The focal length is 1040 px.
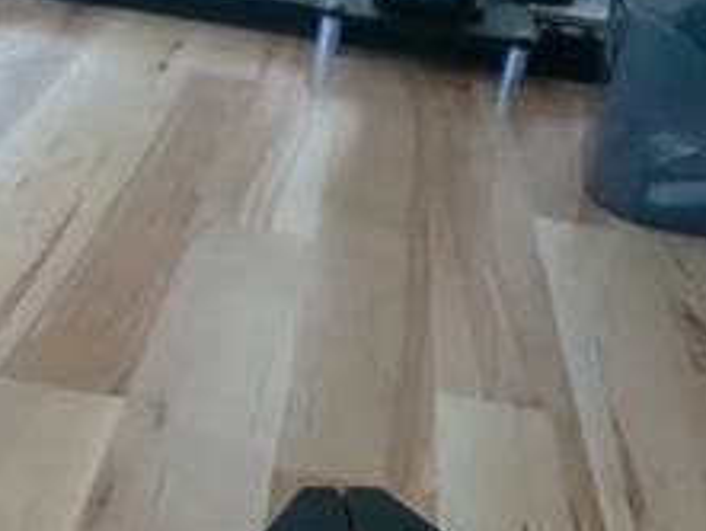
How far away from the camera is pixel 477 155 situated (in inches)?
19.65

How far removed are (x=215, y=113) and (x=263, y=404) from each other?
23.0 cm

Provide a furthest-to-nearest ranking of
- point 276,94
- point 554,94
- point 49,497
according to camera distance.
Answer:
point 554,94 > point 276,94 > point 49,497

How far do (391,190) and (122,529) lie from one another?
0.236 m

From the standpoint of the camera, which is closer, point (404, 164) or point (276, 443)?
point (276, 443)

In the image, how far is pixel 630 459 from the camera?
0.991 ft

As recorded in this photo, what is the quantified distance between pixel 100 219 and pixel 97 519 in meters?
0.163

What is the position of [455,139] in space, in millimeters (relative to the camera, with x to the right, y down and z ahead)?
(47, -59, 512)

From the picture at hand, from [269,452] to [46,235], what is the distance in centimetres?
13.5

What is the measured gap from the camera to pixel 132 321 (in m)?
0.320

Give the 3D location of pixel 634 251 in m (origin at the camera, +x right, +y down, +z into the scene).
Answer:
(0.112, -0.005, 0.432)

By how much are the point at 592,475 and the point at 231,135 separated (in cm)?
24.5

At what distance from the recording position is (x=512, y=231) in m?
0.428

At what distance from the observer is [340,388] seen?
0.308 m

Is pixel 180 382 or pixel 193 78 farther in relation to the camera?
pixel 193 78

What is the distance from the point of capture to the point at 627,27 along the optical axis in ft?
1.491

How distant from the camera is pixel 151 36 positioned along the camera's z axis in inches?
22.86

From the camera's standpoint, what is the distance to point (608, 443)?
12.14 inches

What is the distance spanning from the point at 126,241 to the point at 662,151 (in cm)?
22.6

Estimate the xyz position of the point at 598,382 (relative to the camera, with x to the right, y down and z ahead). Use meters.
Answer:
(0.078, 0.038, 0.337)

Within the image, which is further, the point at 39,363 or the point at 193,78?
the point at 193,78

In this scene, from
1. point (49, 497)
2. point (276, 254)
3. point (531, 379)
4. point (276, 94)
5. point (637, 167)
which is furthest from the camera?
point (276, 94)

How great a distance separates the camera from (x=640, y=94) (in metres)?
0.446
